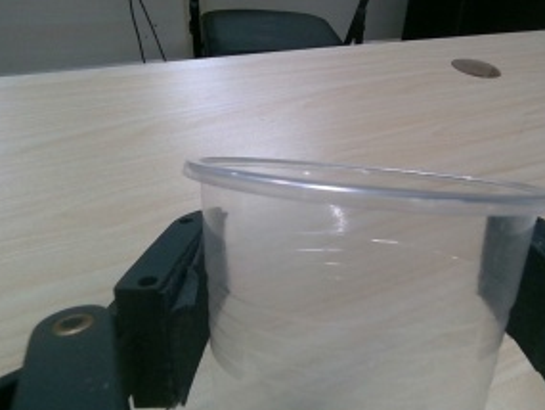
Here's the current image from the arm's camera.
(1) Which has more distance from the camera: the spot at pixel (532, 370) or the spot at pixel (503, 4)?
Solution: the spot at pixel (503, 4)
(2) How far away from the viewer does the spot at pixel (238, 64) sit? Roughly is fine.
Solution: approximately 36 cm
(3) In the actual world, the spot at pixel (532, 370) is how far from the spot at pixel (503, 4)? Roughly is fine.
Solution: approximately 133 cm
(4) Need to know if the spot at pixel (171, 167) is further from the camera than the spot at pixel (297, 349). Return a boolean.
Solution: true
